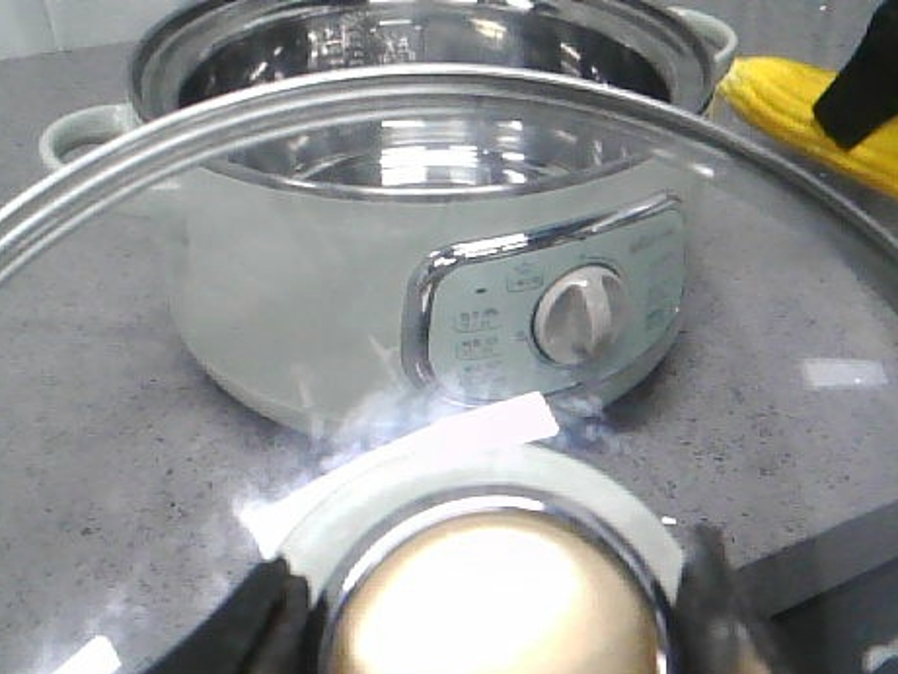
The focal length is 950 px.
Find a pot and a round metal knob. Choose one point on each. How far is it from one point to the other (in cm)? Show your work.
Pot: pixel (528, 271), depth ≈ 34.3 cm
Round metal knob: pixel (583, 312), depth ≈ 36.3 cm
Difference in the image plane ≈ 2.4 cm
Depth difference = 36.3 - 34.3 = 2.0 cm
Straight-line distance = √(difference in the image plane² + depth difference²) = √(2.4² + 2.0²) = 3.1 cm
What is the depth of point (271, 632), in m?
0.10
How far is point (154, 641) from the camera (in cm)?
34.3
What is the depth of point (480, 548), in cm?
11.1
